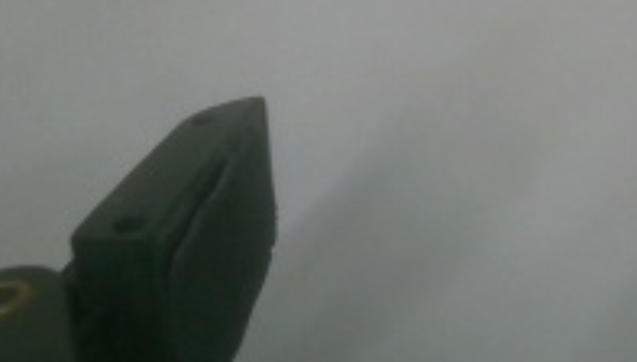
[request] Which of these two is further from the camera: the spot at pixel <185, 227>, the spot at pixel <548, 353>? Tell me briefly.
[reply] That would be the spot at pixel <548, 353>.
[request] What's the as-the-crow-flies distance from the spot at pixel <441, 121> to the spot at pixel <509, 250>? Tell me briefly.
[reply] Around 1.2 inches.
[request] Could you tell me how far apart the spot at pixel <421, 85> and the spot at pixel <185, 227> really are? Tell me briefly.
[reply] Looks like 3.4 inches.
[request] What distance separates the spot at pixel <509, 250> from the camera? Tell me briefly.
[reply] Maybe 5.6 inches.
